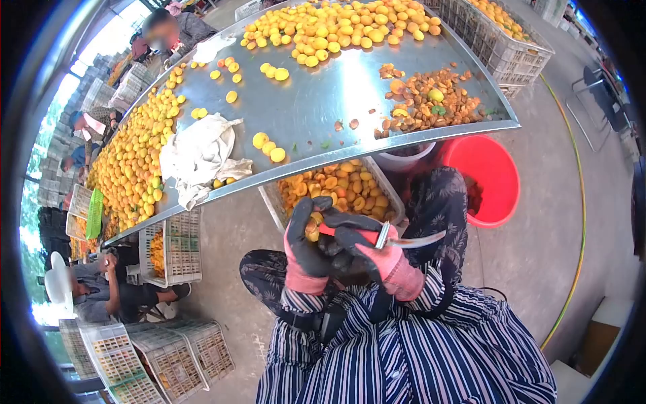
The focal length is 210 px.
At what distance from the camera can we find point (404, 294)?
10.17 inches

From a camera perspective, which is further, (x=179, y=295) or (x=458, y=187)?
(x=179, y=295)

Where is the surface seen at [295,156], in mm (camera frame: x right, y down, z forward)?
(-95, -136, 522)

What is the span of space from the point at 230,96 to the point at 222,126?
0.535ft

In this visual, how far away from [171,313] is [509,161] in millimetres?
2093

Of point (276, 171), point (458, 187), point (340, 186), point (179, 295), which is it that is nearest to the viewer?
point (458, 187)

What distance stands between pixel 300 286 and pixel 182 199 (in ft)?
1.564

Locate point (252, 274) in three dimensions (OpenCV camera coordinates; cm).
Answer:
(-20.4, 16.8, 48.4)

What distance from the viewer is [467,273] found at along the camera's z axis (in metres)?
0.726

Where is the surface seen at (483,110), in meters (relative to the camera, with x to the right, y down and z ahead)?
(0.431, -0.282, 0.422)

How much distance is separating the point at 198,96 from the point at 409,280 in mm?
1016

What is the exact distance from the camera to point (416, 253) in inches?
16.93

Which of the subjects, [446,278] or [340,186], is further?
[340,186]

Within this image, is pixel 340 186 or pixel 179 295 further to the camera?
pixel 179 295

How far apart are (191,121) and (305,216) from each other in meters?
0.741

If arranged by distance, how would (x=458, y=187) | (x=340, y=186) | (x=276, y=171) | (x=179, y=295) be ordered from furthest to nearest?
1. (x=179, y=295)
2. (x=340, y=186)
3. (x=276, y=171)
4. (x=458, y=187)

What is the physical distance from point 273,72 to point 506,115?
28.76 inches

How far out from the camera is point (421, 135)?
40.3 centimetres

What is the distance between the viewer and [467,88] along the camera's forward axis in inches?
17.06

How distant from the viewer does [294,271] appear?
0.968 feet

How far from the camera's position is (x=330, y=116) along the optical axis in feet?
1.702

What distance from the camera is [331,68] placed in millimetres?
576

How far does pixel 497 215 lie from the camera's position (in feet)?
2.107
